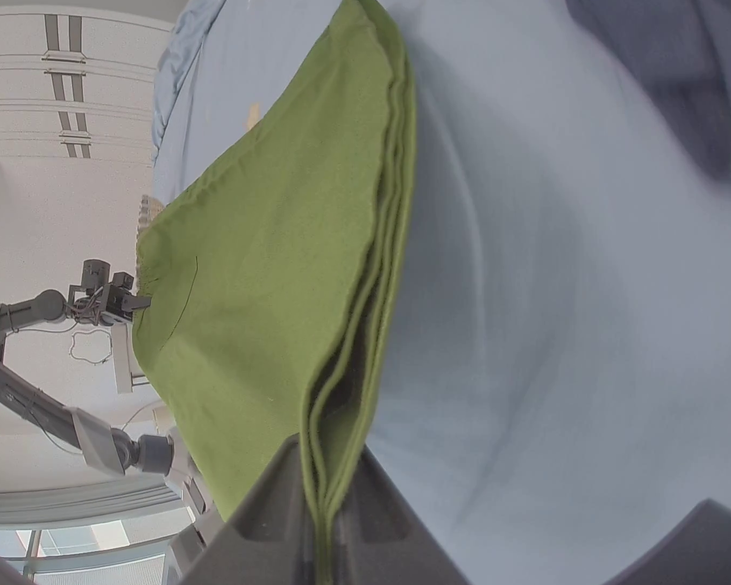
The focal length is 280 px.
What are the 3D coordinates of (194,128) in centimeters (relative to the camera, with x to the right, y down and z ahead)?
(-31.3, -31.8, 41.8)

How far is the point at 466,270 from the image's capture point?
0.348 ft

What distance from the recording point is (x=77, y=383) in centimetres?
204.1

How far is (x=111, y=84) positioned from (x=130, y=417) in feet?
11.575

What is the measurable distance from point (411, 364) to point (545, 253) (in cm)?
7.0

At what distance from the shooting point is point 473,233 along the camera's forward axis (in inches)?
4.08

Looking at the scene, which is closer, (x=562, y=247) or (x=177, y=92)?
(x=562, y=247)

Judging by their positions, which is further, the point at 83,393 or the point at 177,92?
the point at 83,393

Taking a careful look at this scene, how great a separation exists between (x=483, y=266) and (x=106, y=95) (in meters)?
2.052

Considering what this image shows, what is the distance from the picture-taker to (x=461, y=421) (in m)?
0.106

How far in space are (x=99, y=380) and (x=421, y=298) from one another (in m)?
3.885

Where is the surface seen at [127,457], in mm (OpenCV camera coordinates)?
(-423, 311, 347)

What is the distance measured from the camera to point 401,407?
0.127m

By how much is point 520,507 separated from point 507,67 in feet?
0.547

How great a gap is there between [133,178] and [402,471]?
298.3cm

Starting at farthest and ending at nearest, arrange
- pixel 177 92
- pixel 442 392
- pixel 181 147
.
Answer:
pixel 177 92, pixel 181 147, pixel 442 392

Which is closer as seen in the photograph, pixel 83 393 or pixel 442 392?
pixel 442 392

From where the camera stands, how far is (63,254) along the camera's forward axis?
69.03 inches

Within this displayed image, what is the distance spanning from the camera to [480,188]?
101 mm

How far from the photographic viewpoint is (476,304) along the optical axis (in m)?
0.104

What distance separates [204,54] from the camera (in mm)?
428

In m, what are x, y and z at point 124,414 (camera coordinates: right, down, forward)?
(-2.886, 1.543, 2.443)

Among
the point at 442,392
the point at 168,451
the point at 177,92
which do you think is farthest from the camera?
the point at 177,92
